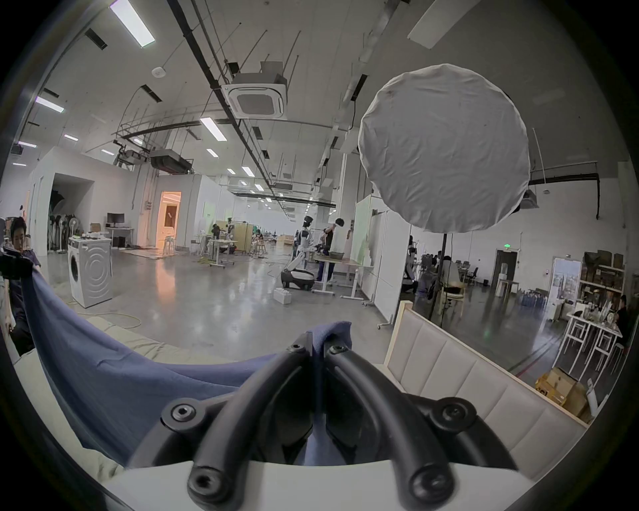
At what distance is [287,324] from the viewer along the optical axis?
2.364 meters

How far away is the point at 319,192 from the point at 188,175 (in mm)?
5199

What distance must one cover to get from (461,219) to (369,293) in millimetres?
3088

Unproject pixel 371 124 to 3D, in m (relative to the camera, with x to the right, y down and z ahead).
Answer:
(0.237, -0.604, 0.717)

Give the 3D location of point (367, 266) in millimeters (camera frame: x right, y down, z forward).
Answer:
(918, 211, 3585)

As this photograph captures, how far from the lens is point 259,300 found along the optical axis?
3.053m

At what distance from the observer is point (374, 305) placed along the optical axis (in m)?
3.465

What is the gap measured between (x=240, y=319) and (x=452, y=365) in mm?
2392

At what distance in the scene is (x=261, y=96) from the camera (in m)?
2.168

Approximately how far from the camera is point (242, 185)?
6.983m

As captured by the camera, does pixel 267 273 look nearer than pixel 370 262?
No

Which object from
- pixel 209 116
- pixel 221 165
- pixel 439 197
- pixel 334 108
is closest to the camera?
pixel 439 197

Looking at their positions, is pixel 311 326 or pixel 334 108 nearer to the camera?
pixel 311 326

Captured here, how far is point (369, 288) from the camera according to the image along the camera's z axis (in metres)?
3.724

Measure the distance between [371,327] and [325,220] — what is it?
503.8 cm

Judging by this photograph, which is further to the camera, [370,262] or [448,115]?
[370,262]

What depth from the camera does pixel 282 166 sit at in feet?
24.066

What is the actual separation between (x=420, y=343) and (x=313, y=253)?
358.0 centimetres

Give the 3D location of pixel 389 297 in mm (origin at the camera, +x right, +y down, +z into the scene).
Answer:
(1061, 629, 2697)

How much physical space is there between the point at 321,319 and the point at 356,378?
2724 mm

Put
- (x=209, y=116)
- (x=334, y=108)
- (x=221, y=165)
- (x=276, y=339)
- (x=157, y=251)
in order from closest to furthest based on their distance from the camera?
(x=276, y=339)
(x=209, y=116)
(x=334, y=108)
(x=157, y=251)
(x=221, y=165)

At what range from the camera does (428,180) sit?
29.39 inches

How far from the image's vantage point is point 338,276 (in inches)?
218.39
